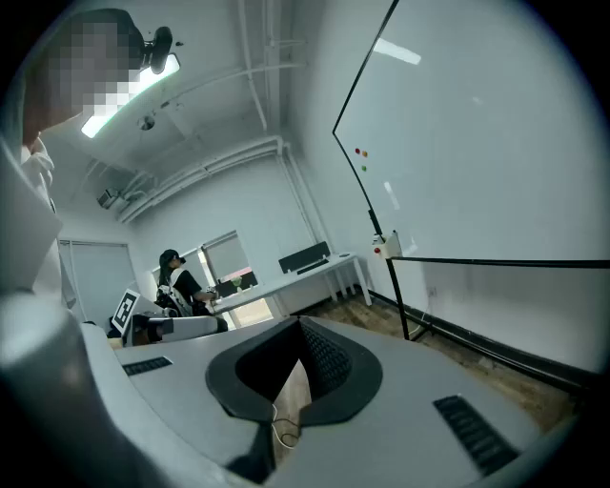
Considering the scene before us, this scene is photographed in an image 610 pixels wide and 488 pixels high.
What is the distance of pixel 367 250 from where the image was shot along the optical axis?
172.0 cm

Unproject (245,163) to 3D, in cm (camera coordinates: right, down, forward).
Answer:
(-106.7, -147.8, 237.1)

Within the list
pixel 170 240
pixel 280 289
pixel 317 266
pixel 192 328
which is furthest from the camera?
pixel 170 240

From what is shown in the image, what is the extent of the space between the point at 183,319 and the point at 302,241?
2.307 metres

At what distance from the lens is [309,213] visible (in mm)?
2458

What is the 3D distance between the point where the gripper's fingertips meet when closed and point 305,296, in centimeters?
240.5

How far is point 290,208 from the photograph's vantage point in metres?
2.427

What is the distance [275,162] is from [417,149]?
8.295 feet

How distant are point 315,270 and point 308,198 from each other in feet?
4.232

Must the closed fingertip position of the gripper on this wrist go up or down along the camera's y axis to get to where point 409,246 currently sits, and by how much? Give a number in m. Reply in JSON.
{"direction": "up", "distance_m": 0.035}

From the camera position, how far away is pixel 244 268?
231.2 centimetres

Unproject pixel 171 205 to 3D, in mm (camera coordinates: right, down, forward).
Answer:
(-2583, -736, 2184)

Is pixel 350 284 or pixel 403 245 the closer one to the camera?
pixel 403 245

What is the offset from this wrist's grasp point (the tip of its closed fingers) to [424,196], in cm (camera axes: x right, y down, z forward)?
(48.1, -23.2, 34.0)

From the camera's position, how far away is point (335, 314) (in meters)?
1.962

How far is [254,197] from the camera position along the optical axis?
7.768ft

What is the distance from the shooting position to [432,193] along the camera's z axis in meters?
0.409

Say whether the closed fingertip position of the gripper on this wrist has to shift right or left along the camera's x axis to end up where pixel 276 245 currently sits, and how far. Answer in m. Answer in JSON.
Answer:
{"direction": "left", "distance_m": 0.425}

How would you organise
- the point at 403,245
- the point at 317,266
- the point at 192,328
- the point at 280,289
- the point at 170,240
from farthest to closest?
1. the point at 170,240
2. the point at 317,266
3. the point at 280,289
4. the point at 403,245
5. the point at 192,328

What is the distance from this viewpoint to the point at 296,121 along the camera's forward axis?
6.700 ft

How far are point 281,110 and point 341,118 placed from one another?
97.07 inches

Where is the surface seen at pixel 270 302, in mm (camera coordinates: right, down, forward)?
(-531, 974, 2208)

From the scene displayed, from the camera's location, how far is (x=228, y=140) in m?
2.307

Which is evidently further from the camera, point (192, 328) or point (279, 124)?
point (279, 124)

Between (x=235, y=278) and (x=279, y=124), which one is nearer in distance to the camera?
(x=235, y=278)

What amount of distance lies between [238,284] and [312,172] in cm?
226.3

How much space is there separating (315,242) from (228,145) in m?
2.399
